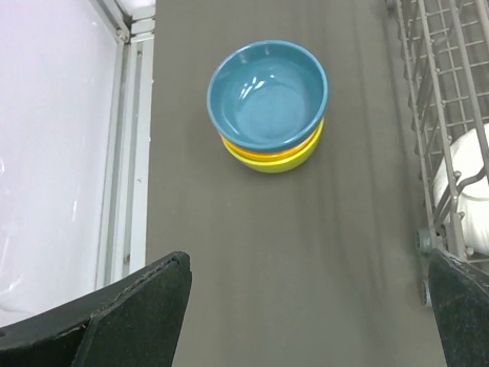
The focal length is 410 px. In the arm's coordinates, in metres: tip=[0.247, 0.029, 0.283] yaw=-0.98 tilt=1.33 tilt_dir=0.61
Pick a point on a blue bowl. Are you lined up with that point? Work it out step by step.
Blue bowl: pixel (269, 96)
Where the gripper would land if lowered straight down: (344, 351)
Offset right in the picture ≈ -0.063 m
Offset up in the picture ≈ 0.242 m
Picture right, in the arm's axes = (cos(yaw), sin(yaw)) = (cos(-0.98), sin(-0.98)) = (0.557, -0.830)
Picture up, in the arm's axes = (-sin(yaw), cos(yaw)) = (0.830, 0.557)
Move = offset right × picture right + offset up × picture up = -0.063 × (0.557, -0.830) + 0.242 × (0.830, 0.557) = (0.166, 0.187) m
Goal = tip + move = (0.247, 0.029) + (0.166, 0.187) = (0.413, 0.216) m
Length of the move = √(0.166² + 0.187²) = 0.250 m
Lined up (within 0.02 m)? 0.250 ≥ 0.02, so no
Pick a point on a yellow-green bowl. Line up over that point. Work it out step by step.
Yellow-green bowl: pixel (276, 165)
Where the gripper would land if lowered straight down: (344, 351)
Offset right in the picture ≈ -0.057 m
Offset up in the picture ≈ 0.171 m
Picture right, in the arm's axes = (cos(yaw), sin(yaw)) = (cos(-0.98), sin(-0.98)) = (0.557, -0.830)
Picture up, in the arm's axes = (-sin(yaw), cos(yaw)) = (0.830, 0.557)
Move = offset right × picture right + offset up × picture up = -0.057 × (0.557, -0.830) + 0.171 × (0.830, 0.557) = (0.110, 0.143) m
Goal = tip + move = (0.247, 0.029) + (0.110, 0.143) = (0.357, 0.172) m
Length of the move = √(0.110² + 0.143²) = 0.180 m
Lined up already (within 0.02 m)? 0.180 ≥ 0.02, so no
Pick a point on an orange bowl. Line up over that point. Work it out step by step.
Orange bowl: pixel (237, 148)
Where the gripper would land if lowered straight down: (344, 351)
Offset right in the picture ≈ -0.091 m
Offset up in the picture ≈ 0.175 m
Picture right, in the arm's axes = (cos(yaw), sin(yaw)) = (cos(-0.98), sin(-0.98)) = (0.557, -0.830)
Picture up, in the arm's axes = (-sin(yaw), cos(yaw)) = (0.830, 0.557)
Move = offset right × picture right + offset up × picture up = -0.091 × (0.557, -0.830) + 0.175 × (0.830, 0.557) = (0.095, 0.173) m
Goal = tip + move = (0.247, 0.029) + (0.095, 0.173) = (0.342, 0.202) m
Length of the move = √(0.095² + 0.173²) = 0.197 m
Lined up already (within 0.02 m)? 0.197 ≥ 0.02, so no
